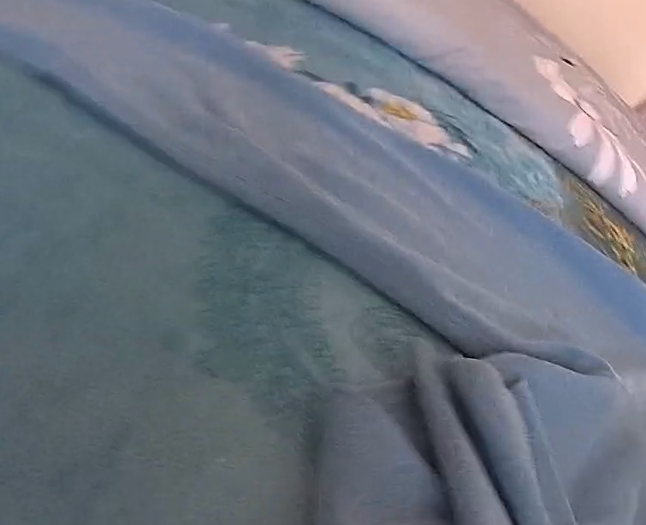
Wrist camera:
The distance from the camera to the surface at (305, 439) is 17.1 centimetres.
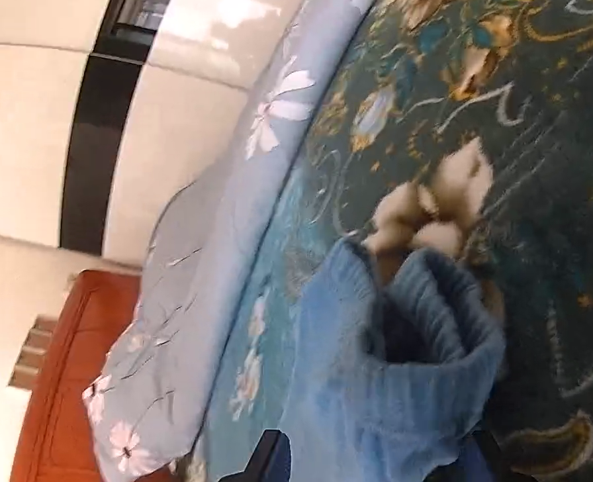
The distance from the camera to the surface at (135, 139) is 177.5 centimetres.
